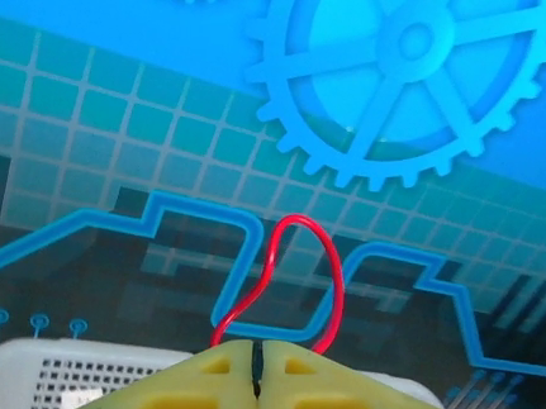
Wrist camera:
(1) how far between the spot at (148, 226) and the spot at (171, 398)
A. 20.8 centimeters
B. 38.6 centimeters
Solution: B.
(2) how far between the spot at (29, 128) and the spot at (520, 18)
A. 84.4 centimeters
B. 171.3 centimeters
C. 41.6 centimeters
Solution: C.
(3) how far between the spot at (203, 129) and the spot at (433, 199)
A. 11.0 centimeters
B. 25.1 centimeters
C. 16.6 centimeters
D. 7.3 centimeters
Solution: B.
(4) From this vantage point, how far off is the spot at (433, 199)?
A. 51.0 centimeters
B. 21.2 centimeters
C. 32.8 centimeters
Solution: A.
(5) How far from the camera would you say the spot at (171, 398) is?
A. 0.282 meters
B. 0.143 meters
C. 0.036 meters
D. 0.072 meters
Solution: D.
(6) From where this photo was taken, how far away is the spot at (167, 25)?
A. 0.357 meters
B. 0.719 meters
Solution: A.
